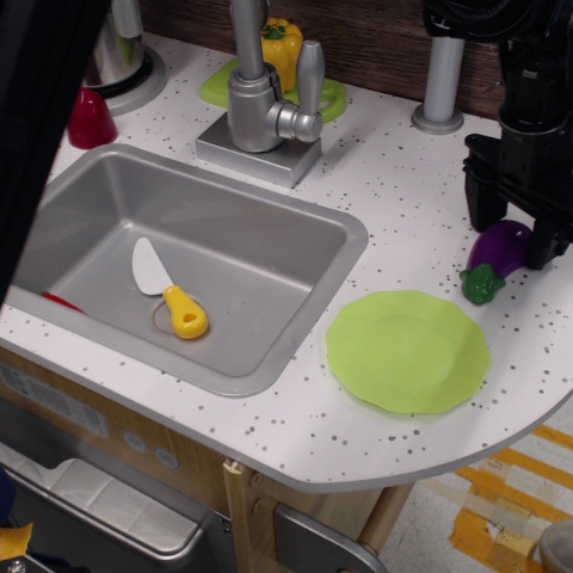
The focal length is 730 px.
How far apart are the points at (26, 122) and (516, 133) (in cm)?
33.5
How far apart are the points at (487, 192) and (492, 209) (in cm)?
2.1
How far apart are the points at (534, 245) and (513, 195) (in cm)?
3.7
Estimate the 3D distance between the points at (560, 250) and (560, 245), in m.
0.004
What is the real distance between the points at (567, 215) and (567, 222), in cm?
0.7
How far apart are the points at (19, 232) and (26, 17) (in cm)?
5.1
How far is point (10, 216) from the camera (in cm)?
17.3
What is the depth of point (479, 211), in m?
0.520
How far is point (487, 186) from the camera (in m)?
0.507
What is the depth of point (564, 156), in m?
0.460
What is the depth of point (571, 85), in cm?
40.3
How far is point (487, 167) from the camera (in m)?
0.500
